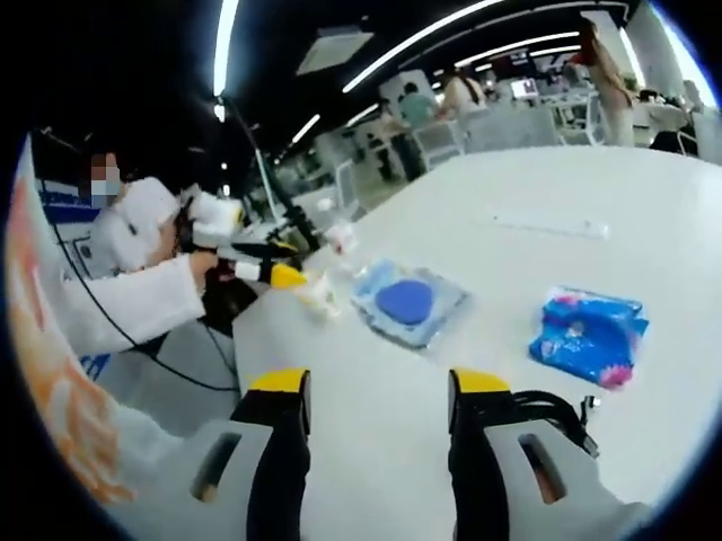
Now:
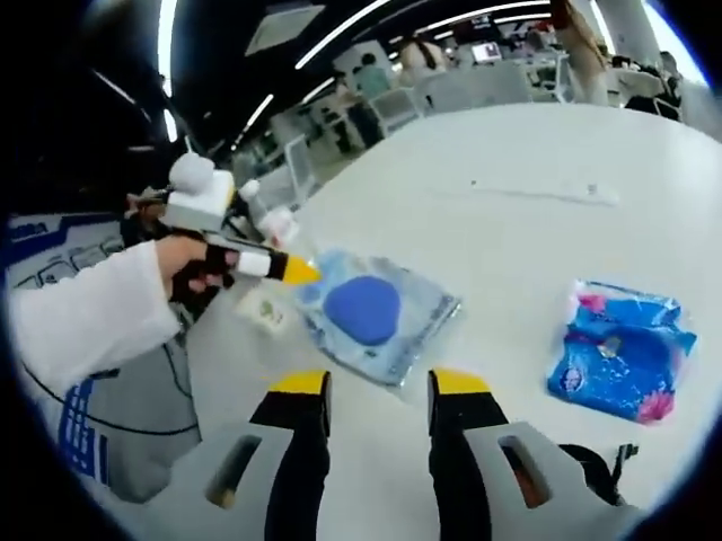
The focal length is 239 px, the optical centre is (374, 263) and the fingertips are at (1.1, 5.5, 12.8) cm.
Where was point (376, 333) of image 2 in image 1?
[414, 316]
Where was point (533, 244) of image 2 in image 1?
[531, 262]
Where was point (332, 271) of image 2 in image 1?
[382, 275]
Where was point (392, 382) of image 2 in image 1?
[423, 344]
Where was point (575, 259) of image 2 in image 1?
[560, 273]
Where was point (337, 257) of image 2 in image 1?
[387, 265]
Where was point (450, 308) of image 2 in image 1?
[467, 300]
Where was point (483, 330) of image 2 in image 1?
[488, 316]
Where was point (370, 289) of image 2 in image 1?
[412, 288]
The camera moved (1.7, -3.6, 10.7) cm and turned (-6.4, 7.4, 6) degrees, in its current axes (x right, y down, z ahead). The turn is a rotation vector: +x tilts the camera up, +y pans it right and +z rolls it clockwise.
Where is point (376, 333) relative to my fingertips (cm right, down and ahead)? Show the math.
Same point in image 1: (414, 316)
Lens distortion: small
Without the rotation = (414, 316) rotated by (6.4, -7.4, -6) degrees = (386, 285)
Parallax in y = 285 − 333 = -48 px
Pixels from centre = 285 − 263 = 22 px
Depth = (focal length × move down − pixels from centre × move ahead) / parallax = (239 × (-3.6) − 22 × 10.7) / (-48) = (-860.4 − 235.4) / (-48) = -1095.8 / (-48) = 22.8 cm
Right of the camera ≈ 0.2 cm
Down from the camera ≈ 6.9 cm
Offset = (right, down, depth) − fingertips = (0.2, 6.9, 22.8) − (1.1, 5.5, 12.8) = (-0.9, 1.4, 10.0) cm
Between the fingers? no
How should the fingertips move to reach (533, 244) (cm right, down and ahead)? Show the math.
Same point in image 1: (531, 262)
Lens distortion: too large to triangulate
Depth by eye ≈ 21.8 cm
Right of the camera ≈ 17.3 cm
Down from the camera ≈ -2.1 cm
Offset = (right, down, depth) − fingertips = (17.3, -2.1, 21.8) − (1.1, 5.5, 12.8) = (16.2, -7.6, 9.0) cm
Between the fingers? no
